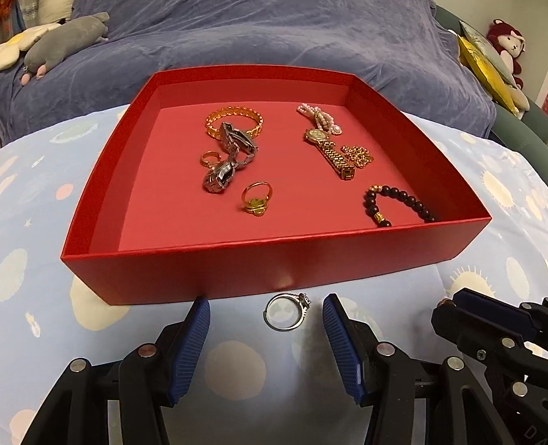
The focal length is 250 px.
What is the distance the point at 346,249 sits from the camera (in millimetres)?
109

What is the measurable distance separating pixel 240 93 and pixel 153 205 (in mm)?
180

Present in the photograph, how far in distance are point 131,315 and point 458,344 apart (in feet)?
0.539

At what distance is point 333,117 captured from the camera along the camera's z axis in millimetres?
272

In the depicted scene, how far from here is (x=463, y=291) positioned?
4.30 inches

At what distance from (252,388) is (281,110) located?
0.874ft

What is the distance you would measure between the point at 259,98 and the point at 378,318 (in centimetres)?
26.2

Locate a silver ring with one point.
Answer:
(286,312)

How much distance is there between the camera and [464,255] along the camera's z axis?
0.533 feet

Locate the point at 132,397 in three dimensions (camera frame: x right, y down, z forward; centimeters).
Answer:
(-3.9, 4.7, 4.8)

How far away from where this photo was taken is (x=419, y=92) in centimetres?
70.3

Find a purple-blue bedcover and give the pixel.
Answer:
(266, 21)

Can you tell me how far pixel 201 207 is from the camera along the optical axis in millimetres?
162

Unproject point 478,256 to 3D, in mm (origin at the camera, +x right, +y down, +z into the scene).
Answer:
(180, 26, 164)

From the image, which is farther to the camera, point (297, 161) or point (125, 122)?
point (297, 161)

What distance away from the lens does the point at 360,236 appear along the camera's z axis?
0.103 metres

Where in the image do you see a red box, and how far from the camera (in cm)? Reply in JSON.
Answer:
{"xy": [266, 275], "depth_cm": 11.3}

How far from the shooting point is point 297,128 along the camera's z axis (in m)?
0.244

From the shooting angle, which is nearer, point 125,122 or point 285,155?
point 125,122

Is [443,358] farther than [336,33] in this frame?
No
